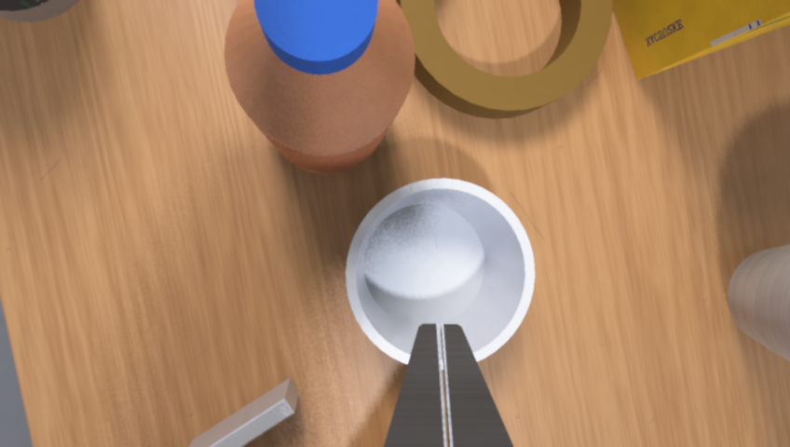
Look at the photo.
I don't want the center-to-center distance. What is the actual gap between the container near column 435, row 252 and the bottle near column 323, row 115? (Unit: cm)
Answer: 2
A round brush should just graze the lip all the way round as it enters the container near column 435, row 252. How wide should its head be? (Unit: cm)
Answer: 8
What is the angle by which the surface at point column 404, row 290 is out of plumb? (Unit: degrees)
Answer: 90
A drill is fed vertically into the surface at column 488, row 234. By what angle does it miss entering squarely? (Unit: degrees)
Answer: 81
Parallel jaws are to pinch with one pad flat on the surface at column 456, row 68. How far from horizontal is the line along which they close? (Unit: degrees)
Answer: 90
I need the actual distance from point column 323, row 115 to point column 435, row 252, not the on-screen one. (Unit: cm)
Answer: 14
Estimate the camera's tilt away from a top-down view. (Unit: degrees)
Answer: 6
